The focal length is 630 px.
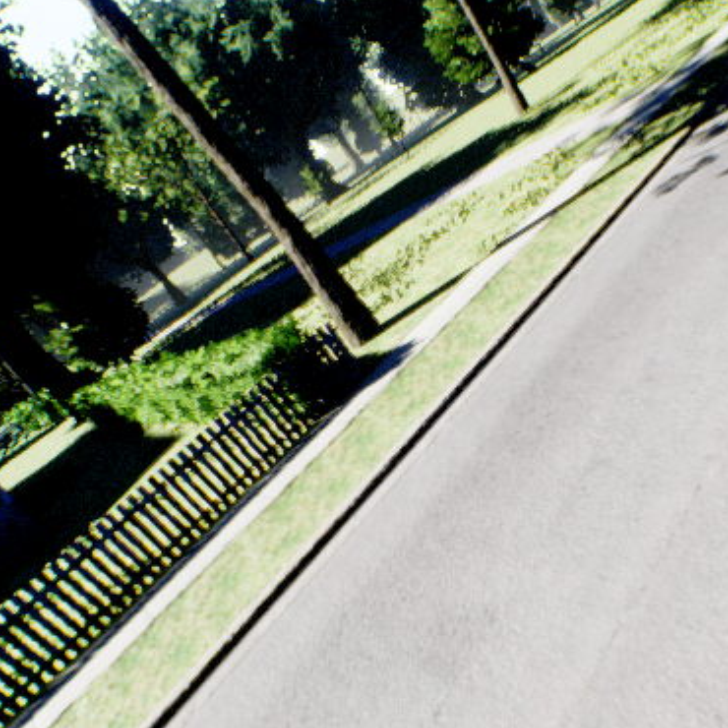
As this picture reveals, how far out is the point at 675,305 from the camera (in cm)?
713

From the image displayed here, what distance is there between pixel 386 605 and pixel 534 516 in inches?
65.4

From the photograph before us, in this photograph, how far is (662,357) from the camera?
6.42 metres

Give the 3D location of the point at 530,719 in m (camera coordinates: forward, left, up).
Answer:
(3.90, -1.10, -2.34)

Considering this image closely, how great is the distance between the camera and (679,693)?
338 cm

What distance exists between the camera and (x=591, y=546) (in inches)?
190

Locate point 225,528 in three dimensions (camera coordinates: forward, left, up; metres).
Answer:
(10.05, 2.08, -2.57)

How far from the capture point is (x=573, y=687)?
388cm

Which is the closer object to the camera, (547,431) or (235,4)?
(547,431)

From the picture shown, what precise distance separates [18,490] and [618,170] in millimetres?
28199

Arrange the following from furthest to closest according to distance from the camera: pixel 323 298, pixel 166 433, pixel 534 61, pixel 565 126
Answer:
1. pixel 534 61
2. pixel 565 126
3. pixel 166 433
4. pixel 323 298

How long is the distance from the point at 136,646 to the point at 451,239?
13.6m

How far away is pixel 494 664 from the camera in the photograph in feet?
14.7

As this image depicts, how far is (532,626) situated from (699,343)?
3.55 meters

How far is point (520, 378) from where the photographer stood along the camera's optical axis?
8162 mm

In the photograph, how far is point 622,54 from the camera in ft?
102

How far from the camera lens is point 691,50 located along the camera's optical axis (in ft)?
67.4

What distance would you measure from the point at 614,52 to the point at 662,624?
122 ft

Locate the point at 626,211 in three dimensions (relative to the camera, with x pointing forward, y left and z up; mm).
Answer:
(11101, -4834, 2780)

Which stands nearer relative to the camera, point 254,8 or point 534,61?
point 254,8

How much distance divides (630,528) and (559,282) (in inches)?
246

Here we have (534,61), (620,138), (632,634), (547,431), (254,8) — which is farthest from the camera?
(534,61)

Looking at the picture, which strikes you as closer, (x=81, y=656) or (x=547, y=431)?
(x=547, y=431)
